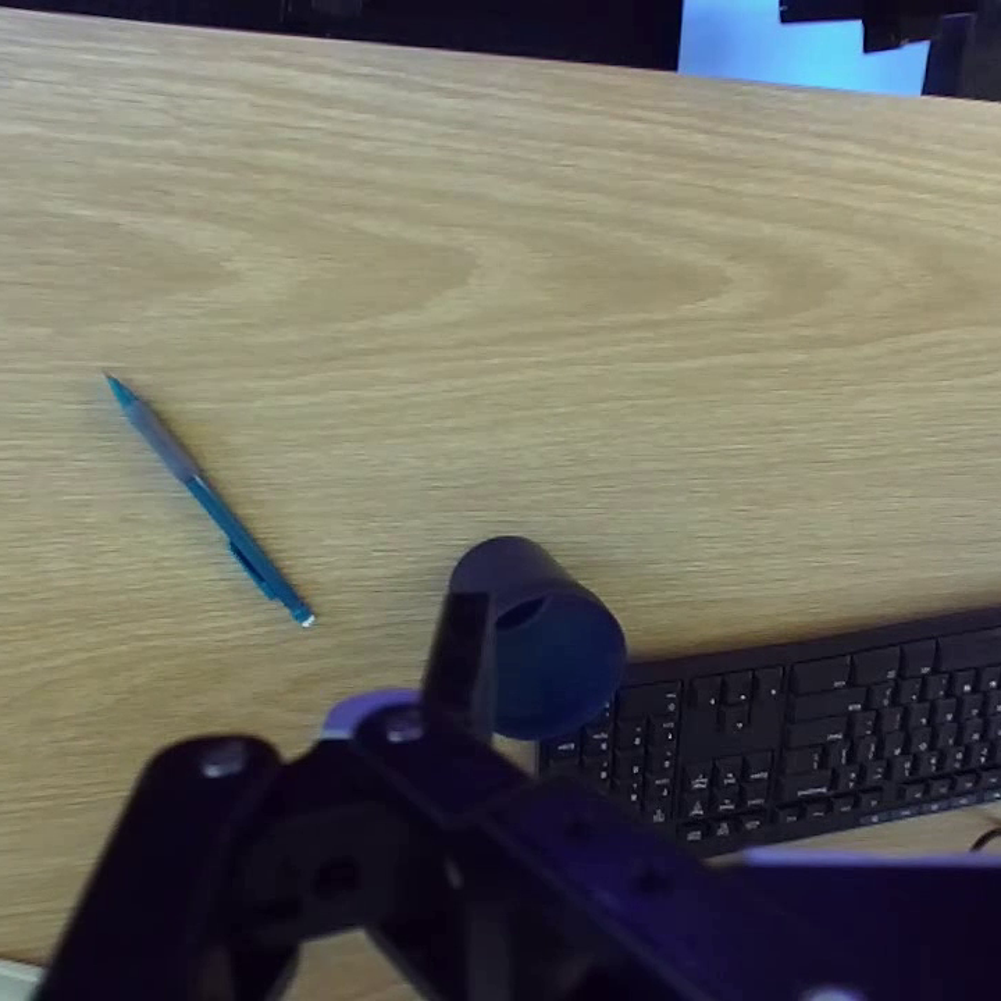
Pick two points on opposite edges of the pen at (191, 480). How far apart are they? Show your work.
Real span ≈ 14.4 cm
Edge pixels: (108, 373), (306, 626)
Apparent span = √((306 − 108)² + (626 − 373)²) = 321 px
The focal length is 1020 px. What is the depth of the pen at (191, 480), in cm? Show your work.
Depth = focal length × real span / apparent span = 1020 × 14.4 / 321 = 45.8 cm
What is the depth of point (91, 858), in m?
0.511
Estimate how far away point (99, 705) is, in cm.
47.9
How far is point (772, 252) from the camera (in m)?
0.485
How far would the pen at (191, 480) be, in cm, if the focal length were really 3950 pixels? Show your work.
Depth = focal length × real span / apparent span = 3950 × 14.4 / 321 = 177.2 cm
